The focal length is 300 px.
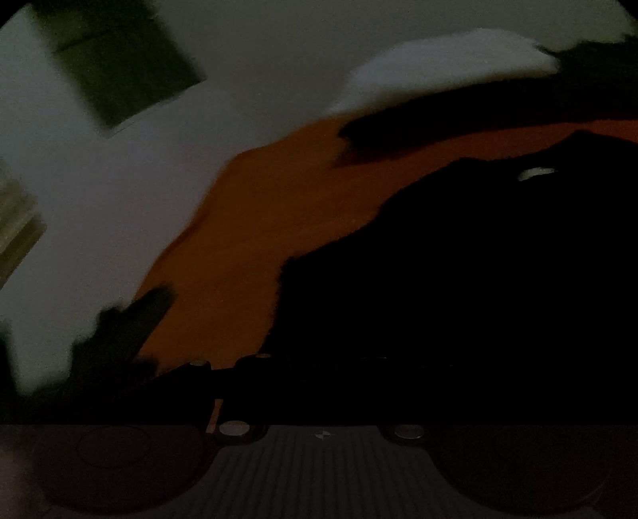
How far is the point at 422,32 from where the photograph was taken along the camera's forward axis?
0.598 metres

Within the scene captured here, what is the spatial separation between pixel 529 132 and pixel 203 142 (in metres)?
1.039

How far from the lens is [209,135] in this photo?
3.179 ft

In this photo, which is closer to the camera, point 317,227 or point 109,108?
point 317,227

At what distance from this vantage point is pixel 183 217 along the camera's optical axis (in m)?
0.894

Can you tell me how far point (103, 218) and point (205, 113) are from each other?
568mm

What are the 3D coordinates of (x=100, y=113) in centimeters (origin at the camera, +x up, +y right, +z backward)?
(51.9, -70.9, -62.4)

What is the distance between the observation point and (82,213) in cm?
61.8

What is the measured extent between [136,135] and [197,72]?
0.397 m

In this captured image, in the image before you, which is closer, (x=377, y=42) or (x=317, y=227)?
(x=317, y=227)

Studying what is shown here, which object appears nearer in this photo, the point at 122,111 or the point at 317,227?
the point at 317,227

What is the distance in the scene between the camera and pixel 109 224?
0.691 metres

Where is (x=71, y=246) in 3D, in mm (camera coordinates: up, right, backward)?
(87, -698, -595)

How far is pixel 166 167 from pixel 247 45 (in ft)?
1.678

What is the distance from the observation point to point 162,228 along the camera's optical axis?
83.7 cm

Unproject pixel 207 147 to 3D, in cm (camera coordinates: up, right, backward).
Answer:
(48.7, -43.6, -96.6)

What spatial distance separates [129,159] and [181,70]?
0.456 m

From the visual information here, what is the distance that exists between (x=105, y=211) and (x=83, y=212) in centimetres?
7.2

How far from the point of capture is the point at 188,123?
89.7 centimetres

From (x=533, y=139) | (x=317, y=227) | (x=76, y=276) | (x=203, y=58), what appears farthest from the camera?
(x=203, y=58)

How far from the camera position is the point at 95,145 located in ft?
2.070

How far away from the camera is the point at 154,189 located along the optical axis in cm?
80.7

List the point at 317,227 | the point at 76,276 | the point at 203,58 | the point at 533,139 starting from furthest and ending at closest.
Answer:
the point at 203,58 → the point at 76,276 → the point at 317,227 → the point at 533,139
